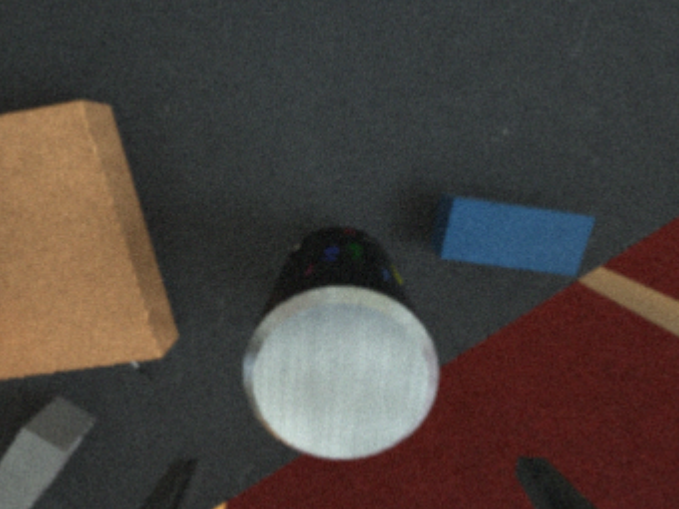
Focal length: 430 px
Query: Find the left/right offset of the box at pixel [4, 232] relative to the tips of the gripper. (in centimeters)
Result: 17.3cm left
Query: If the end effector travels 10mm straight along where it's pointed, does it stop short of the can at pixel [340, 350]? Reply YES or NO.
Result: YES
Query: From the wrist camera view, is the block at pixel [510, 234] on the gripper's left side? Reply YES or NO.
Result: NO
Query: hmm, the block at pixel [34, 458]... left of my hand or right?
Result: left
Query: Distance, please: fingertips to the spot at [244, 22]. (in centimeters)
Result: 21.2cm
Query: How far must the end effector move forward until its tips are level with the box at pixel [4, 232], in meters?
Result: 0.122m
